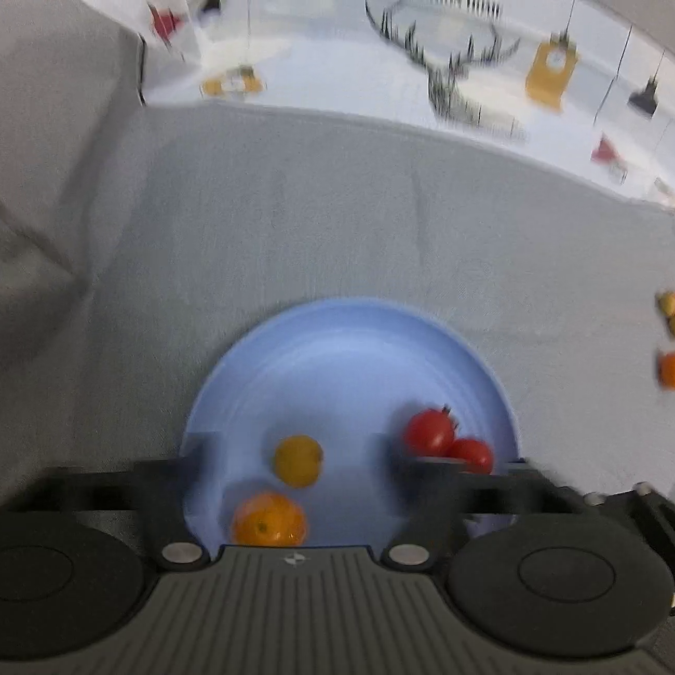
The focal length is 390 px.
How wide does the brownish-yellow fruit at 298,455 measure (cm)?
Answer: That'd be about 2.4cm.
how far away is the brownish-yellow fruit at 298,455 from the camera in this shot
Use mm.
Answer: Close to 189mm.
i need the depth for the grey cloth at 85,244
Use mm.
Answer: Estimated at 218mm.
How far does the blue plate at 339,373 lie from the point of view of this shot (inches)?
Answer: About 8.6in from the camera.
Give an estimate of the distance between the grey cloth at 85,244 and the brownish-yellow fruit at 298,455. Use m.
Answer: 0.186m or so.
